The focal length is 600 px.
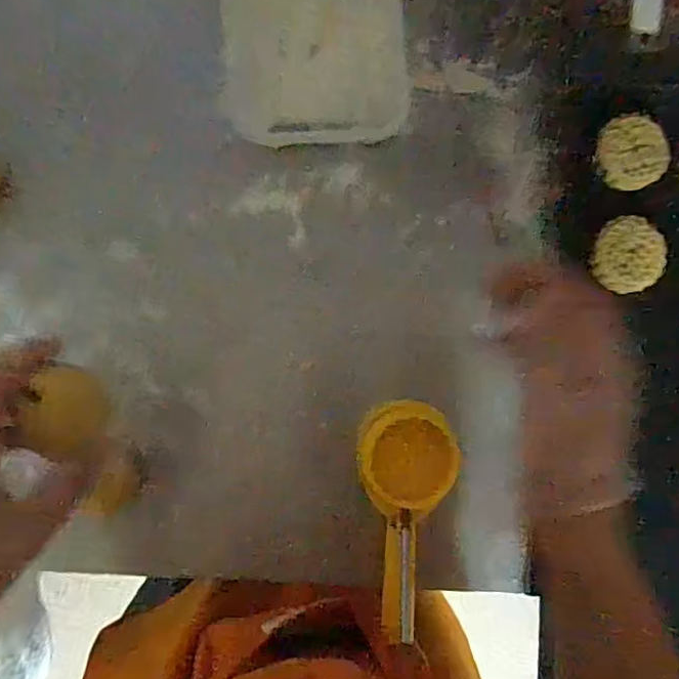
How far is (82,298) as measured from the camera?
0.578 m

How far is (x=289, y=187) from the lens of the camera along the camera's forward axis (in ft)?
1.983

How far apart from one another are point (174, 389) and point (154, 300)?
8.7 cm

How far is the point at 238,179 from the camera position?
0.596 metres

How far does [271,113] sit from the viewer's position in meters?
0.586

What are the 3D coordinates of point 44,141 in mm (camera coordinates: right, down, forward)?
(-263, -177, 570)

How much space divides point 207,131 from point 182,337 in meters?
0.196

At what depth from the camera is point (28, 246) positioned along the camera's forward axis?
57.1cm

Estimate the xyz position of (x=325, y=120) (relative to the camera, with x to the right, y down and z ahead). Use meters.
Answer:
(-0.013, -0.212, 0.592)

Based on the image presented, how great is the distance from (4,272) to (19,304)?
31 mm

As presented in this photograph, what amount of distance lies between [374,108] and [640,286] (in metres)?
0.307

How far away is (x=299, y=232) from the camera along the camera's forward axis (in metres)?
0.612

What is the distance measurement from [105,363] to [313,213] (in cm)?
24.3

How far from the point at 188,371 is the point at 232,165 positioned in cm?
20.3

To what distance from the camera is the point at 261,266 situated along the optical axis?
0.609m

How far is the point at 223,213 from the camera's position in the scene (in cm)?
59.8

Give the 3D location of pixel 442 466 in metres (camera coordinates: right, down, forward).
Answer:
(0.090, 0.110, 0.511)

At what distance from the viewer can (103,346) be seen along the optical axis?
0.574m
